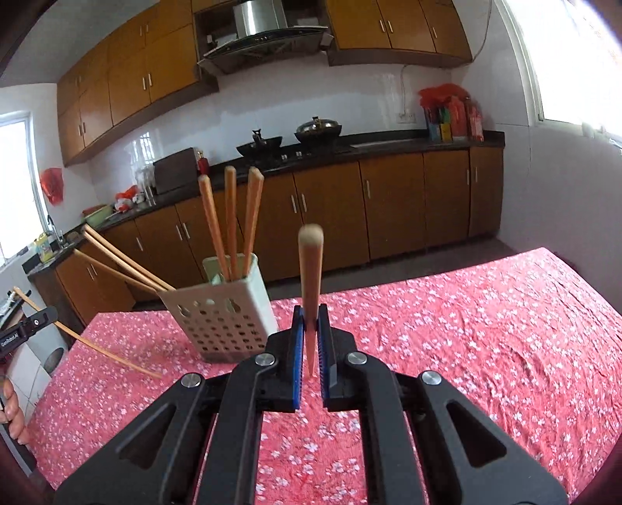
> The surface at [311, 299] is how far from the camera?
0.096 meters
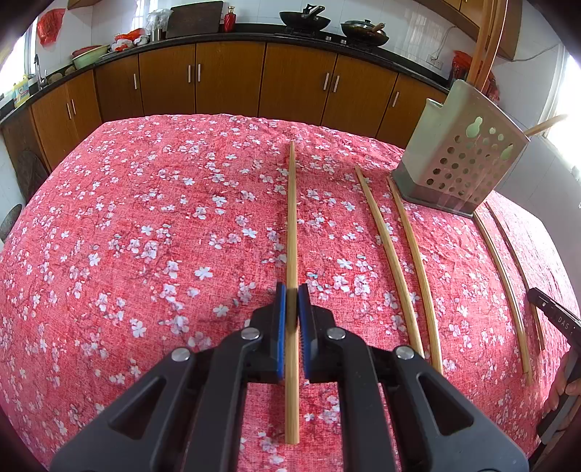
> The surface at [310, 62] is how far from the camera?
0.914 meters
